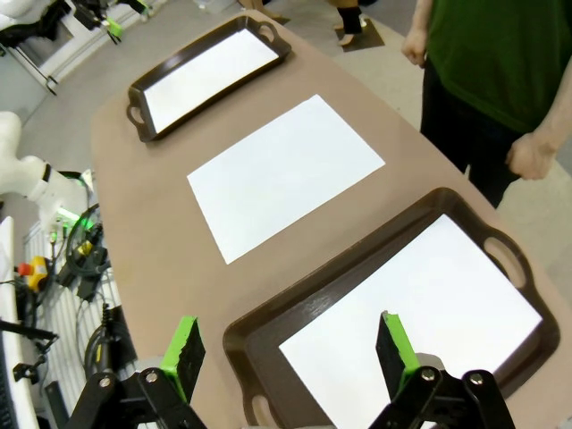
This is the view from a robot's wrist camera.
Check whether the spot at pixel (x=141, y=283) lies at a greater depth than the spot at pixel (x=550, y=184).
no
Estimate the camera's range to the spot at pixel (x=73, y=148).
~249.4 centimetres
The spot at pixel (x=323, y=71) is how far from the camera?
~61.4 centimetres
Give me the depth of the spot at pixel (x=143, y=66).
~269.9 centimetres
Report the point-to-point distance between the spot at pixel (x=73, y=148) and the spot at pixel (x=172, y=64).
~242.4 centimetres
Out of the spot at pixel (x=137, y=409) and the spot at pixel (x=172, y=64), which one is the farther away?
the spot at pixel (x=172, y=64)
